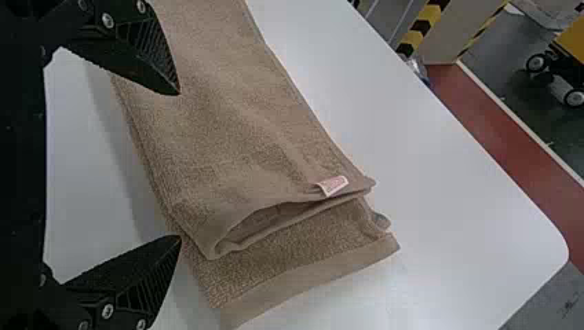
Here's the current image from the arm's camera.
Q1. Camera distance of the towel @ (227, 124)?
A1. Approx. 27.6cm

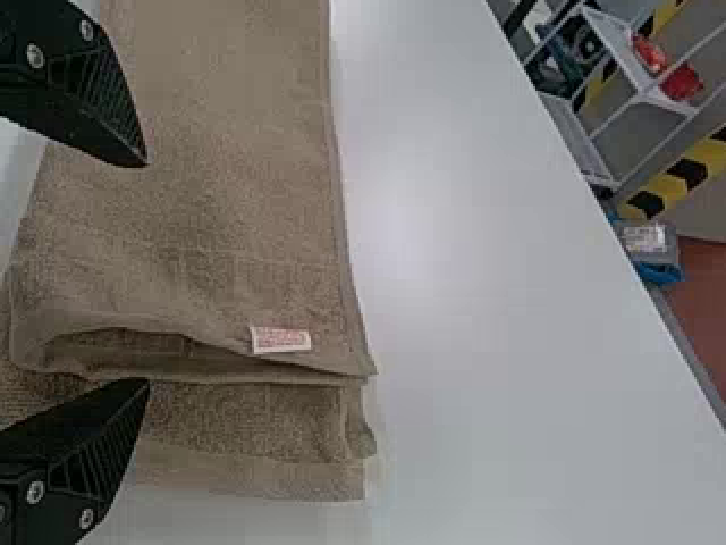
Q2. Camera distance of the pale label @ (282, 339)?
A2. Approx. 24.8cm

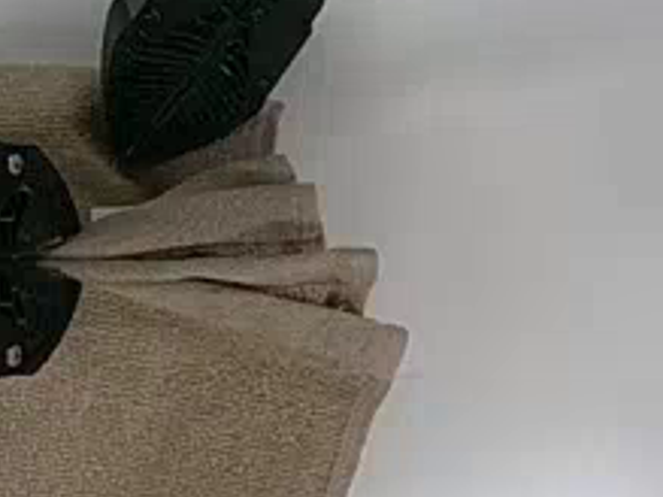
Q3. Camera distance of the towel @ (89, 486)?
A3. Approx. 23.0cm

